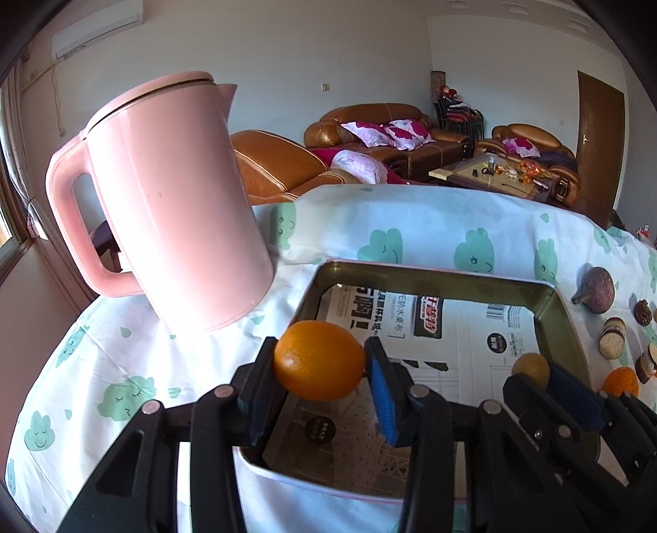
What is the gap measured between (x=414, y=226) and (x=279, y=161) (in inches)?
35.47

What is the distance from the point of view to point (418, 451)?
0.052 m

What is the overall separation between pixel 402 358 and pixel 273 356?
4.18 inches

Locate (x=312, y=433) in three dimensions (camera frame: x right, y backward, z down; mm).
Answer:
(-6, -133, 94)

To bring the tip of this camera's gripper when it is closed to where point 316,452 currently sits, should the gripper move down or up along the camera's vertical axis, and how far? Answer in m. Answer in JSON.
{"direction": "down", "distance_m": 0.067}

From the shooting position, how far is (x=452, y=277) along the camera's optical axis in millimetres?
169

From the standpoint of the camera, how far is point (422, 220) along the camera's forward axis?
228 millimetres

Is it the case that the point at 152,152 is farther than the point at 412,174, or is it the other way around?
the point at 412,174

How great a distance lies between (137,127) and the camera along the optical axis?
0.106 m

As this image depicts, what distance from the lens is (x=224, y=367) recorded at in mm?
179

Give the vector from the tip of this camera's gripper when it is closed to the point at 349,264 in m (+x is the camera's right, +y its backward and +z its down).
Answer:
(0.021, -0.056, -0.047)

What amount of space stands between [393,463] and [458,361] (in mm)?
87

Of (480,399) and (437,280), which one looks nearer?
(480,399)

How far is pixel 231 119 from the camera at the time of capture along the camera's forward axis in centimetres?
174.7

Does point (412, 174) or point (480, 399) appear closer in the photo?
point (480, 399)

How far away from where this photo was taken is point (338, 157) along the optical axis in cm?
118.6

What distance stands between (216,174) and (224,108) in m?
0.062

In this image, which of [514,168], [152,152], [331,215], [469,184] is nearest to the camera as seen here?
[152,152]

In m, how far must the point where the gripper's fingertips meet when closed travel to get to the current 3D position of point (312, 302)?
0.054

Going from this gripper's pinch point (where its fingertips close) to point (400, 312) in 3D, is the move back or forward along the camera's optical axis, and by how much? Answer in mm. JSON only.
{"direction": "forward", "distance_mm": 63}

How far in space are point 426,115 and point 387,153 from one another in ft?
6.849

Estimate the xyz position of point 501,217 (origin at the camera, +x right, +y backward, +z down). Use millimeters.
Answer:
(185, -205, -65)

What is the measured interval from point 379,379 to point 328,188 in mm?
233

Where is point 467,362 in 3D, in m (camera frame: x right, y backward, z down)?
(0.107, -0.155, 0.060)

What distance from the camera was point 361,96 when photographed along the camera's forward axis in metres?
2.387

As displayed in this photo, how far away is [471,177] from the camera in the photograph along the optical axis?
1320 mm

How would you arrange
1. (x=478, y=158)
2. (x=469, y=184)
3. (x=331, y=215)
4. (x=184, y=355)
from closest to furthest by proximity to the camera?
(x=184, y=355) → (x=331, y=215) → (x=469, y=184) → (x=478, y=158)
